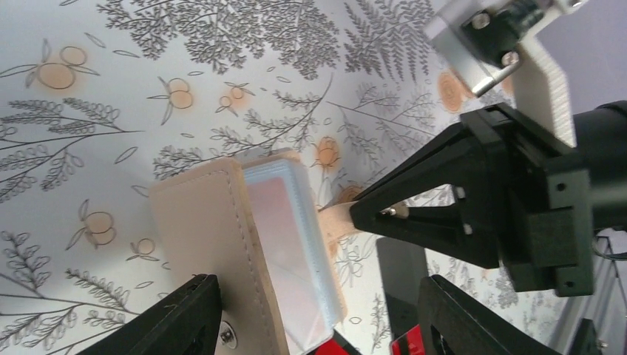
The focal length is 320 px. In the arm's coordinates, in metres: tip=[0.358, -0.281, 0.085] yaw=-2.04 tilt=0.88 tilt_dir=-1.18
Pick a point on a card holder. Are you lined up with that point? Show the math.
Card holder: at (205, 205)
Where the gripper would land if lowered straight down: (224, 271)
Gap right in the picture ≈ -0.026 m
Gap up in the picture ≈ 0.027 m
Picture right, in the arm's axes = (cos(yaw), sin(yaw)) = (cos(-2.04), sin(-2.04)) = (-0.452, -0.892)
Picture up, in the arm's axes = (-sin(yaw), cos(yaw)) = (0.892, -0.452)
Move = gap right × picture right + gap up × picture up = -0.026 × (-0.452, -0.892) + 0.027 × (0.892, -0.452) = (0.036, 0.011) m
Target = tip + move = (0.358, -0.281) + (0.036, 0.011) = (0.394, -0.270) m
Length of the move = √(0.036² + 0.011²) = 0.038 m
Lined up (within 0.02 m)? 0.038 ≥ 0.02, so no
